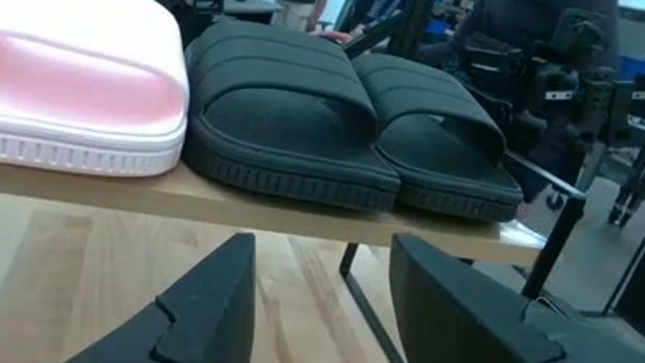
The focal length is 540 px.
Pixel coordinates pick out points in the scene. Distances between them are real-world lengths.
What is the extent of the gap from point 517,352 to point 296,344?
32.4 cm

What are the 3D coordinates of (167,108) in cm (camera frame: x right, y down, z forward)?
(-7.0, -3.3, 23.4)

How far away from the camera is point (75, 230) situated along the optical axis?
0.408 m

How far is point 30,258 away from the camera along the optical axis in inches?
14.24

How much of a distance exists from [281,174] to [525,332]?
0.174 metres

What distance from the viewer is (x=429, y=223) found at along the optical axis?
27.1cm

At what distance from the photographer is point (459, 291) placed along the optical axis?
80 mm

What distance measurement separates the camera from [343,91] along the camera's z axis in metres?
0.264

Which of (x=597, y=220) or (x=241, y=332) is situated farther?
(x=597, y=220)

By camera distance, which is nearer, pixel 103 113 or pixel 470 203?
pixel 103 113

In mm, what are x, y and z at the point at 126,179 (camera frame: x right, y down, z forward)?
(-87, -1, 229)

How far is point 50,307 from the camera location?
326 millimetres

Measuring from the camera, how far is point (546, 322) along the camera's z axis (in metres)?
0.071

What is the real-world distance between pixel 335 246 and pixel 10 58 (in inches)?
14.27

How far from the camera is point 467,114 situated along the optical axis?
29.4 centimetres

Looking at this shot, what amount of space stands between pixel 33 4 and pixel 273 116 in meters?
0.116

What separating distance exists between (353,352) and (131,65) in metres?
0.256

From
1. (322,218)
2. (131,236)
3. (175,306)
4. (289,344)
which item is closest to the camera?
(175,306)

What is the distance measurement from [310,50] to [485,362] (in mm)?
249

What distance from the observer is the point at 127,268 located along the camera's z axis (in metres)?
0.387

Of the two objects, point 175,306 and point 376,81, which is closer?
point 175,306

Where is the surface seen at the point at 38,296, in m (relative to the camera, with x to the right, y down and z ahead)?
(-0.184, 0.074, 0.333)

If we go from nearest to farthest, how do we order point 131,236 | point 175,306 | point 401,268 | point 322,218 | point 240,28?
point 175,306
point 401,268
point 322,218
point 240,28
point 131,236
